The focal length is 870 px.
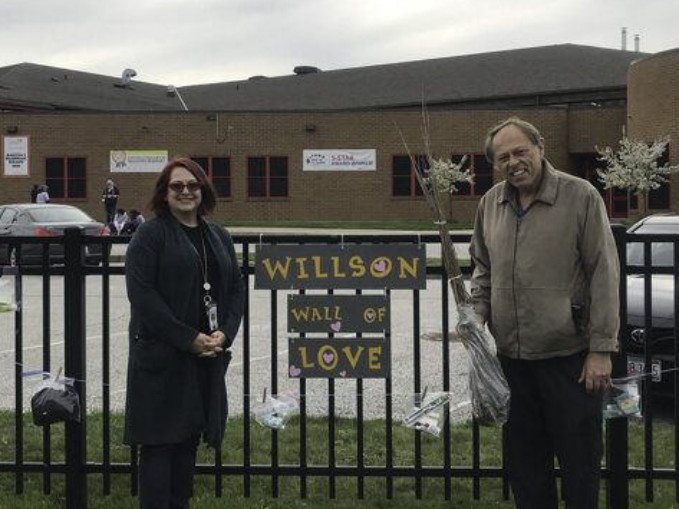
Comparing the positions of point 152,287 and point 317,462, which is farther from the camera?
point 317,462

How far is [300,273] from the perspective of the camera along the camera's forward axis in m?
3.94

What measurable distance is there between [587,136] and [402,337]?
27030 mm

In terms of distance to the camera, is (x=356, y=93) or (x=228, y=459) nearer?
(x=228, y=459)

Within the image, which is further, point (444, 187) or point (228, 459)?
point (444, 187)

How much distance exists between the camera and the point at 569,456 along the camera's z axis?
10.9 ft

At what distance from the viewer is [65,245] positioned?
3.85 meters

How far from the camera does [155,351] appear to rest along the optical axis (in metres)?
3.40

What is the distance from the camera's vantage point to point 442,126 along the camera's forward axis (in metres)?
34.8

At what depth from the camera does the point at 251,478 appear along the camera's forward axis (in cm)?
467

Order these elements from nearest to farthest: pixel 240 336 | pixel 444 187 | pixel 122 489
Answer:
1. pixel 122 489
2. pixel 240 336
3. pixel 444 187

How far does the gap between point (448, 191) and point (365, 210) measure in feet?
13.4

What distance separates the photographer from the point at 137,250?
11.1 feet

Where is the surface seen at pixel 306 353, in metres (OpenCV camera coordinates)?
(-0.15, 0.45, 3.97)

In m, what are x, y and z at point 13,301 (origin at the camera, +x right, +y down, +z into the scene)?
(-1.50, 0.22, 3.94)

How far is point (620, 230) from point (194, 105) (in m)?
49.9

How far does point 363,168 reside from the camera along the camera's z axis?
115ft

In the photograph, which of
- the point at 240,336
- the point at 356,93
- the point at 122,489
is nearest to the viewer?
the point at 122,489

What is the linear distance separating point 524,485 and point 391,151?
31.6 meters

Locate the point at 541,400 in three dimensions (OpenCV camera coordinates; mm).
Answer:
(782, 567, 3388)

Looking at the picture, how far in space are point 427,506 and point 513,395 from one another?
1042 mm

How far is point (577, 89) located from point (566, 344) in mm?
38940

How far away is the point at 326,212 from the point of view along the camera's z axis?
35.4m
